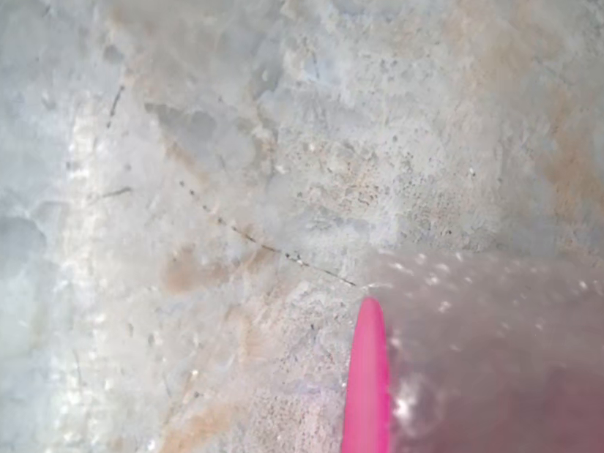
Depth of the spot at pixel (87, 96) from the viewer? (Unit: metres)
~0.149 m.
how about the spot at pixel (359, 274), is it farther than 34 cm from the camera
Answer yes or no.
No.
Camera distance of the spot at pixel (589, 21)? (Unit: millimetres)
~160 mm.
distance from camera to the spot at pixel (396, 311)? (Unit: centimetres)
~13.9 cm.
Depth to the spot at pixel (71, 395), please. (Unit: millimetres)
~136 mm.
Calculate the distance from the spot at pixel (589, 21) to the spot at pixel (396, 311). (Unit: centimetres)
~11.3 cm.
